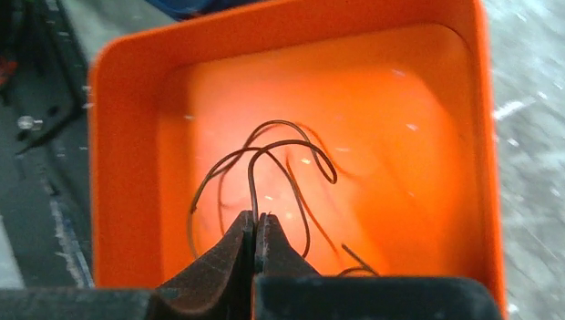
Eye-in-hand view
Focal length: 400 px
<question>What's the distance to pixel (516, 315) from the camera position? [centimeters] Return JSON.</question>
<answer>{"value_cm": 19}</answer>
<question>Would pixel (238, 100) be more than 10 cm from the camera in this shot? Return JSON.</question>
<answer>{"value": true}</answer>
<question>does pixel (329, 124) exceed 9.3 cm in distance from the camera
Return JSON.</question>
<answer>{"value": true}</answer>
